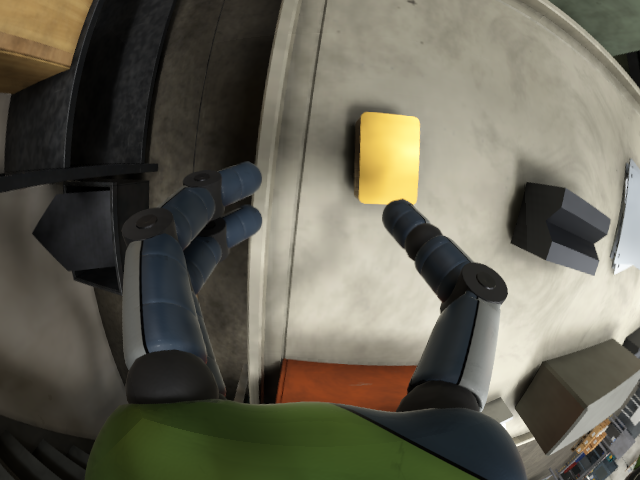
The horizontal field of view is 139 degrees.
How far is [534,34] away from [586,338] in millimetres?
436

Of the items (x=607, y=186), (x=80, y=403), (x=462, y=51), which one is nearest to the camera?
(x=462, y=51)

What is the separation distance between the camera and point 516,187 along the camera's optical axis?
188mm

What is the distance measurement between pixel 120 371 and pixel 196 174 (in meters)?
2.582

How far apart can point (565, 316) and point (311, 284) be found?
337 millimetres

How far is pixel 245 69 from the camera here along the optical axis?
1.096 m

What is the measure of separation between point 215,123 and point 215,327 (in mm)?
1174

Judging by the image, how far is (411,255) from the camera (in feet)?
0.352

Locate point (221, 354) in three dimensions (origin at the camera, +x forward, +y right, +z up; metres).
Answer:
(1.532, -0.646, -0.751)

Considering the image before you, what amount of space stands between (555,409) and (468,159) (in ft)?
1.117

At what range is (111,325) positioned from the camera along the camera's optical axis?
4.933ft

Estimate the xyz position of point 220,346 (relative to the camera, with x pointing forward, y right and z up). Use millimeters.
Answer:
(1514, -639, -684)

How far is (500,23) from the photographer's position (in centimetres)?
14.5

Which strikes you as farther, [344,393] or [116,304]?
[116,304]

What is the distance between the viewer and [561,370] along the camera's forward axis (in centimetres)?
21.6

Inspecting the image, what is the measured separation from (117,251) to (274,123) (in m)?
1.280

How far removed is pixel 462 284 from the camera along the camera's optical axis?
7.9 cm

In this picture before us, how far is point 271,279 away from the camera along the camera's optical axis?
209mm

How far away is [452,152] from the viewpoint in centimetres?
18.2

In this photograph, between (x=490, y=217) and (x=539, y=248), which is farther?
(x=490, y=217)

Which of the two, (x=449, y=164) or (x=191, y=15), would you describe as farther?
(x=191, y=15)

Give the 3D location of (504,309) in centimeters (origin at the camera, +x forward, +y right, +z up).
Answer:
(22.1, 19.2, -7.2)

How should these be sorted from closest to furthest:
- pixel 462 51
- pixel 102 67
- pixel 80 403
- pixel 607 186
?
pixel 462 51, pixel 607 186, pixel 102 67, pixel 80 403
